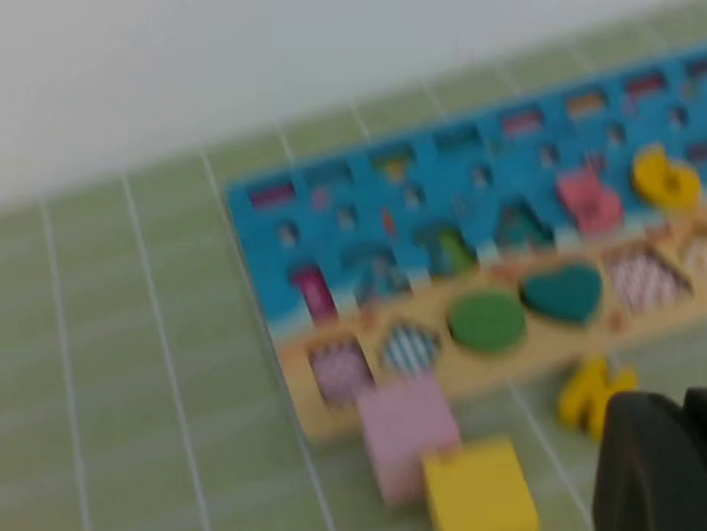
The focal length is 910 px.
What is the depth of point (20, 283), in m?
0.52
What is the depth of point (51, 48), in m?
0.51
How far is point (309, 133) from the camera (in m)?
0.56
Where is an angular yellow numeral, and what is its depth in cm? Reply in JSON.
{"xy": [587, 388], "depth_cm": 38.3}
